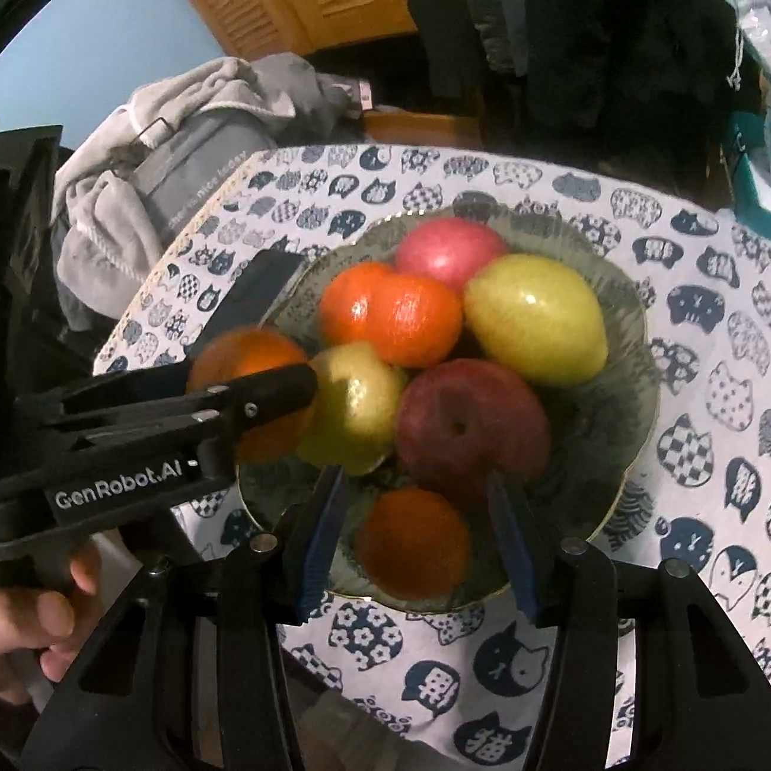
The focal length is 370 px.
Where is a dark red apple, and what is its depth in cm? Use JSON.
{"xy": [472, 427], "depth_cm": 14.9}
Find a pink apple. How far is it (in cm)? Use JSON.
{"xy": [452, 247], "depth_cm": 19.0}
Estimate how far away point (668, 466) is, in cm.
14.9
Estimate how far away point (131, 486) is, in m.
0.064
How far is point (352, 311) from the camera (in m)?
0.213
